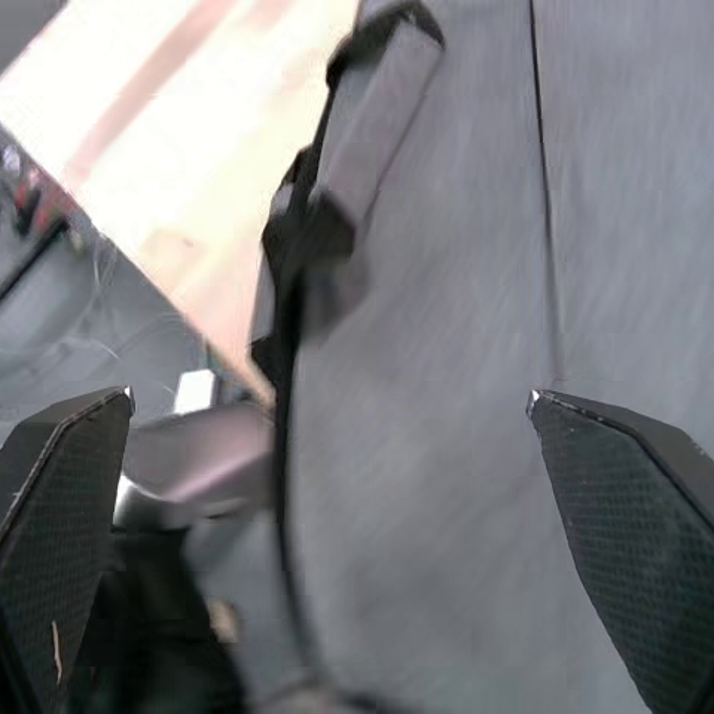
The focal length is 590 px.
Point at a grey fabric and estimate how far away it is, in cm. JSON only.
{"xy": [448, 603], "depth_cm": 16.4}
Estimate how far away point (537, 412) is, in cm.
10.4
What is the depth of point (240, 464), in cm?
50.8
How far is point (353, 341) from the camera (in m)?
0.223
